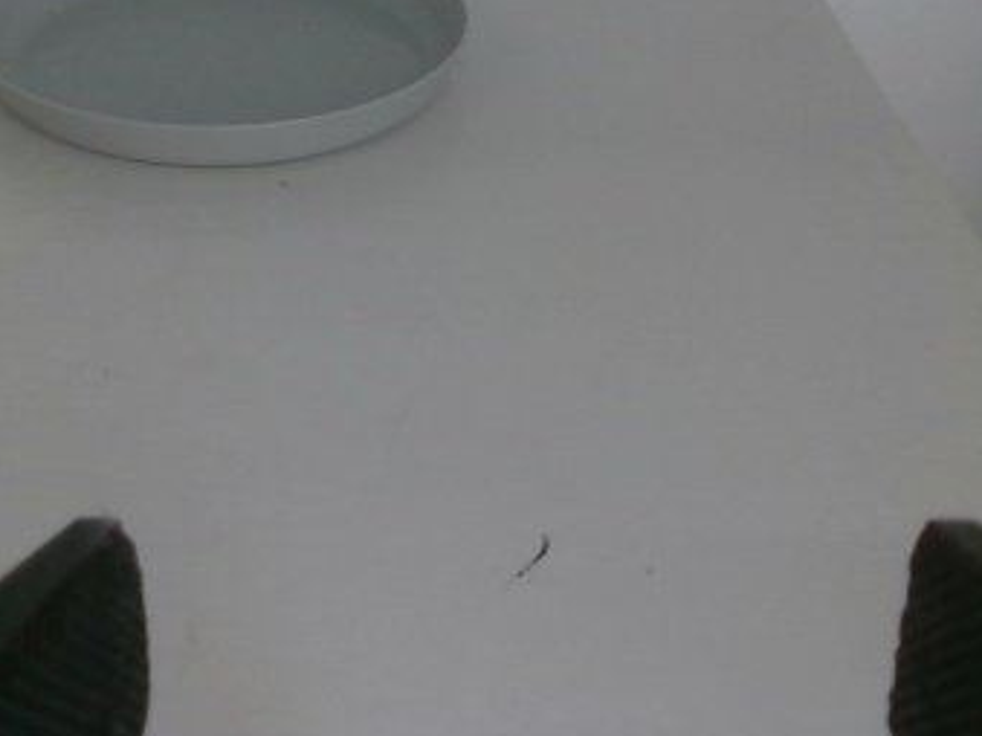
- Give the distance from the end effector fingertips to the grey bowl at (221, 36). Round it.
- about 0.44 meters
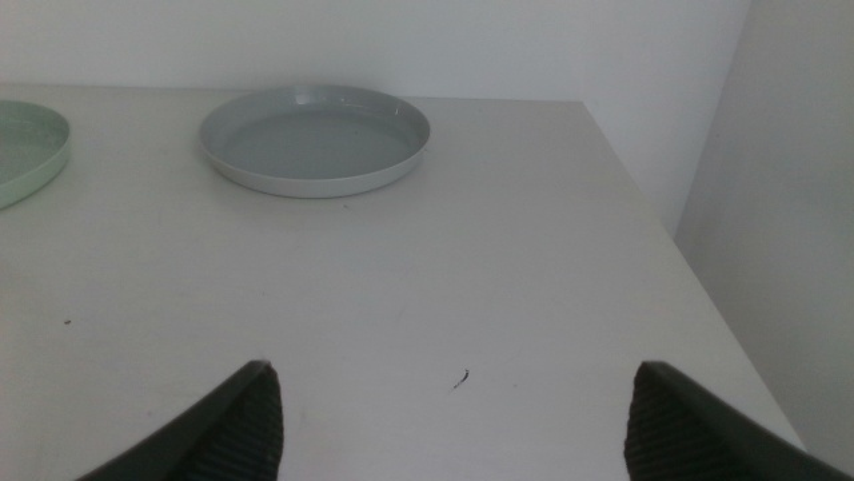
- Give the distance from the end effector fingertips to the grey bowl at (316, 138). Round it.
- about 0.44 meters
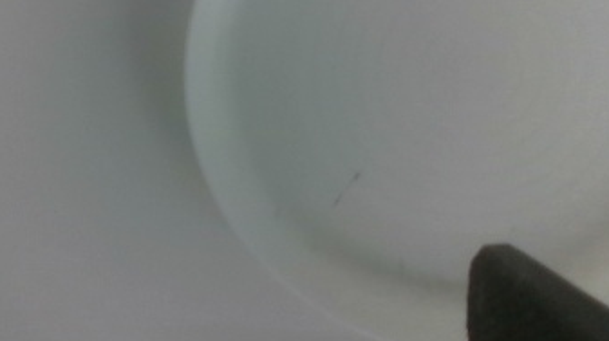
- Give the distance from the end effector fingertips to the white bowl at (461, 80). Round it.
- about 0.18 meters
